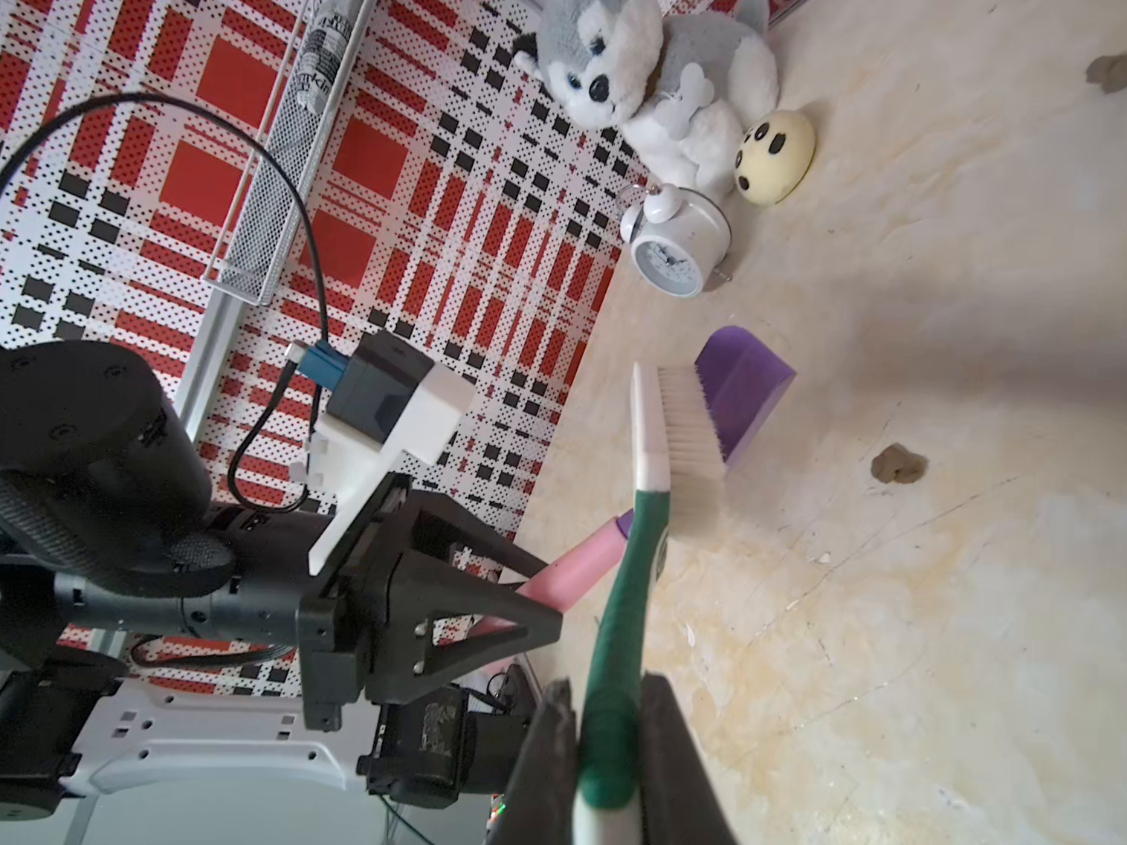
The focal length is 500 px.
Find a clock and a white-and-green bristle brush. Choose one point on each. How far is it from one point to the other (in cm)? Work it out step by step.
Clock: at (675, 227), depth ≈ 42.0 cm
White-and-green bristle brush: at (680, 469), depth ≈ 15.6 cm
Offset in the image plane ≈ 17.7 cm
Depth offset = 42.0 − 15.6 = 26.4 cm
Total distance = √(offset in the image plane² + depth offset²) = √(17.7² + 26.4²) = 31.8 cm
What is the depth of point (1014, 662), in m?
0.195
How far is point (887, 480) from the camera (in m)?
0.261
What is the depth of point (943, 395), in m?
0.254
